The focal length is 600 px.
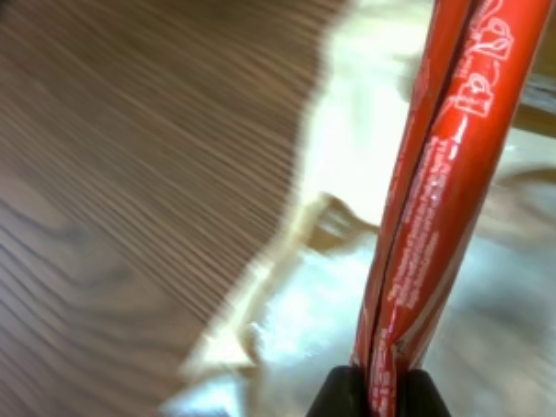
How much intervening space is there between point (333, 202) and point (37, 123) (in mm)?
173

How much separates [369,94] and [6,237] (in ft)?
0.653

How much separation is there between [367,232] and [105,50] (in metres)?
0.170

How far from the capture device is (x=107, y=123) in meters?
0.300

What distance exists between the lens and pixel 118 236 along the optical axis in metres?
0.285

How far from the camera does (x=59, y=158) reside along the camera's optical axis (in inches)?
12.25

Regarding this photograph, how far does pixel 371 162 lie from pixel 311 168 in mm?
26

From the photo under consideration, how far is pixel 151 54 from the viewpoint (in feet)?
0.959

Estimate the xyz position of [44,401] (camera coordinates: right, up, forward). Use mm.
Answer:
(-102, -86, 292)

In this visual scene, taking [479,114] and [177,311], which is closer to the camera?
[479,114]

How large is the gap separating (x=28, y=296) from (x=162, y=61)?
5.02 inches

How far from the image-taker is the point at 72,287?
0.294 meters

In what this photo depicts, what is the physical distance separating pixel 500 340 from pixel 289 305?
3.20 inches

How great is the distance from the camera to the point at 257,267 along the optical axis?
9.65 inches

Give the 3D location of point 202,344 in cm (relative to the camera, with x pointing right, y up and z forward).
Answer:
(-2.9, -5.5, 25.4)

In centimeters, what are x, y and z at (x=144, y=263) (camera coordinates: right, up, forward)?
(-5.6, -2.4, 27.5)

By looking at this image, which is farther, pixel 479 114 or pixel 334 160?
pixel 334 160

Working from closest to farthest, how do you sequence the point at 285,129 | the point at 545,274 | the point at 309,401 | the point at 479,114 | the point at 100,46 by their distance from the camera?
the point at 479,114, the point at 545,274, the point at 309,401, the point at 285,129, the point at 100,46

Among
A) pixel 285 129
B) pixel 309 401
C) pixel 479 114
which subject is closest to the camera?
pixel 479 114

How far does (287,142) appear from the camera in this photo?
9.74 inches

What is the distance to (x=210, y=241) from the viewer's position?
0.851ft

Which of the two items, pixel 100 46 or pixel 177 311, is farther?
pixel 100 46

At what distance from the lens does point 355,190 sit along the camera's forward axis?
22.6 cm
